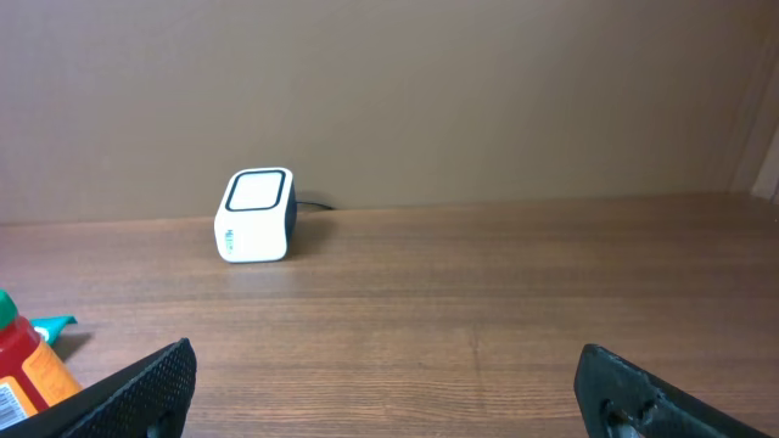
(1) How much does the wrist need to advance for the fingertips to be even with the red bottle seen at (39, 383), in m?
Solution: 0.07 m.
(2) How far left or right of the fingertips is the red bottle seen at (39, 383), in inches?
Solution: 7 in left.
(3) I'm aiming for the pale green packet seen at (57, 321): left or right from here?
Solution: Left.
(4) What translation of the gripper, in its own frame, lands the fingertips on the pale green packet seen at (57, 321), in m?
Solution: 0.32 m left, 0.18 m down and 0.23 m forward.
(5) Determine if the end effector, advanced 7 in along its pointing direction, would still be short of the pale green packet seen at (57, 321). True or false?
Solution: True.
